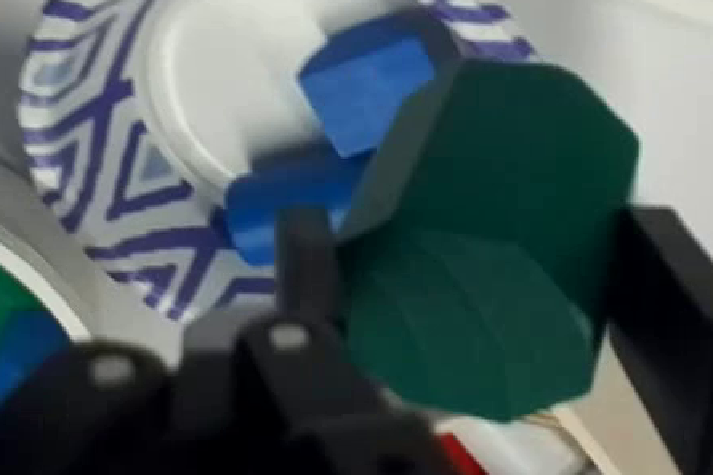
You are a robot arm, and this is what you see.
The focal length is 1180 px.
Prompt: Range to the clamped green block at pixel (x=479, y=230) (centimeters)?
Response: Its depth is about 15.5 centimeters.

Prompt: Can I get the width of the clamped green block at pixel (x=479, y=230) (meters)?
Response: I'd put it at 0.036 meters.

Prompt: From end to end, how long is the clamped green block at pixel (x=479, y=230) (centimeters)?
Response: Approximately 5.4 centimeters.

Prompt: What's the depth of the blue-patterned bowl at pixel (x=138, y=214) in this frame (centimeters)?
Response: Roughly 36.9 centimeters.

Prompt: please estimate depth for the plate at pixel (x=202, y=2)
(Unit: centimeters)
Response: It's about 34.1 centimeters away.

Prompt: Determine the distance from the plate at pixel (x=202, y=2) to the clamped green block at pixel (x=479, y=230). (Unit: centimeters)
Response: About 19.9 centimeters apart.

